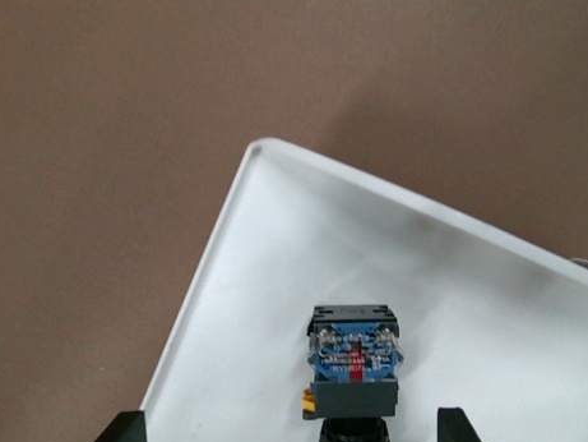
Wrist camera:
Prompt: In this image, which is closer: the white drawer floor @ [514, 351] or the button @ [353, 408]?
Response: the button

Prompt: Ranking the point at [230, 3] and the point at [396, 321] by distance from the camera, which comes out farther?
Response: the point at [230, 3]

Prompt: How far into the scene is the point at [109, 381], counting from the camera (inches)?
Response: 12.0 in

